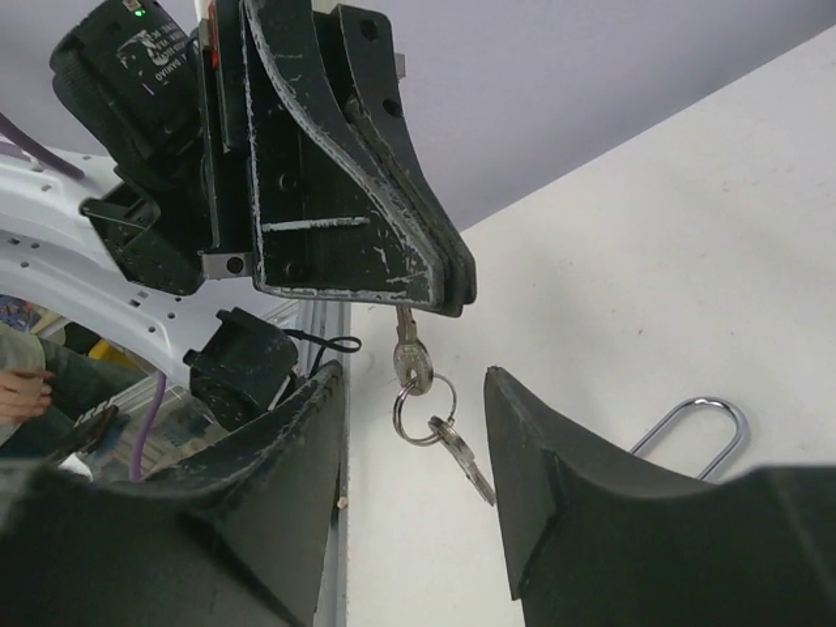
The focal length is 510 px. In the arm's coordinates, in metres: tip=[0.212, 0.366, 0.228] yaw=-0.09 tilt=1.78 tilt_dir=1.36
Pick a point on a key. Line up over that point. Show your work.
Key: pixel (408, 350)
Going straight down, the gripper lands at: (415, 377)
Gap right in the picture ≈ 0.002 m
Gap up in the picture ≈ 0.004 m
Picture right, in the arm's axes = (cos(yaw), sin(yaw)) = (cos(-0.09), sin(-0.09)) = (0.996, -0.090)
Picture up, in the arm's axes = (-sin(yaw), cos(yaw)) = (0.090, 0.996)
Move = gap right * picture right + gap up * picture up = 0.002 * (0.996, -0.090) + 0.004 * (0.090, 0.996) = (0.002, 0.004) m
Target = tip + move = (0.212, 0.366) + (0.002, 0.004) = (0.214, 0.370) m
Length of the move = sqrt(0.002^2 + 0.004^2) = 0.004 m
Lined up already (within 0.02 m)? 0.004 < 0.02, so yes
